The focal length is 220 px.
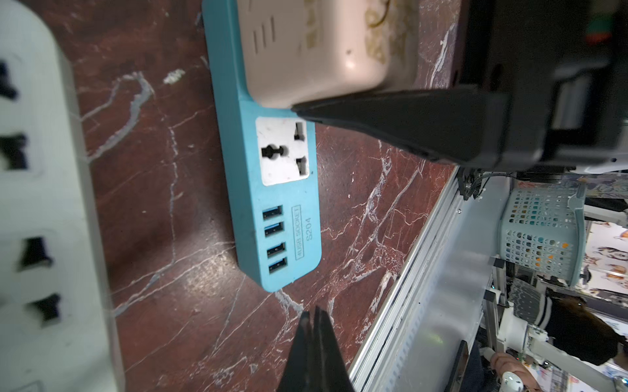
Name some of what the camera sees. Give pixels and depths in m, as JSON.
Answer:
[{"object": "pink plug", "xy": [322, 50], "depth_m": 0.066}]

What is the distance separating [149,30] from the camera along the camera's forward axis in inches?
4.13

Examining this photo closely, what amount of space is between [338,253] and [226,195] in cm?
12.4

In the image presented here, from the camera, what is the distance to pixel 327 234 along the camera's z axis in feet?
0.669

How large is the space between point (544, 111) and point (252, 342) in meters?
0.196

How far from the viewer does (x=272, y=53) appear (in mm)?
83

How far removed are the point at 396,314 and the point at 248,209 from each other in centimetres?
29.2

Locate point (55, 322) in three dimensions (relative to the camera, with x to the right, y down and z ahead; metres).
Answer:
(-0.089, 0.041, 0.075)

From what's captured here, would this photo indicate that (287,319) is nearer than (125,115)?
No

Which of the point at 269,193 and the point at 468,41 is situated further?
the point at 269,193

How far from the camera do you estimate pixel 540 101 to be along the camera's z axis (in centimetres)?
6.2

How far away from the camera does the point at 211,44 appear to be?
4.56 inches

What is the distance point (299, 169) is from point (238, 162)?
0.036 metres

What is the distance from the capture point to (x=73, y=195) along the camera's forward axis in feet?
0.245

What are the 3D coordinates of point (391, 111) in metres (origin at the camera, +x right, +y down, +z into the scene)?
(0.029, -0.029, 0.080)

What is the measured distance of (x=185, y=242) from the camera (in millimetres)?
127

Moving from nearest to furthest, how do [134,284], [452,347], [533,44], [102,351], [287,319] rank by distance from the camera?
1. [533,44]
2. [102,351]
3. [134,284]
4. [287,319]
5. [452,347]

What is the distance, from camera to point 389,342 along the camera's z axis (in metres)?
0.310
